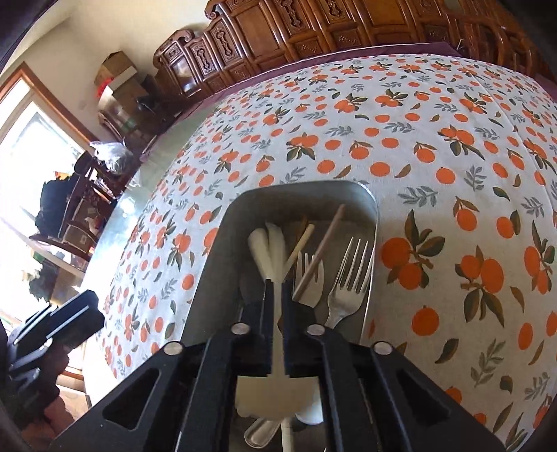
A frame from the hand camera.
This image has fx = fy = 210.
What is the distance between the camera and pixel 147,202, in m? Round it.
0.44
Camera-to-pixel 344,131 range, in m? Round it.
0.24
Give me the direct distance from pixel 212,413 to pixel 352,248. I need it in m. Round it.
0.15
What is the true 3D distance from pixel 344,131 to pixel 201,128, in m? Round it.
0.44
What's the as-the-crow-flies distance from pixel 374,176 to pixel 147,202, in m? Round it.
0.48
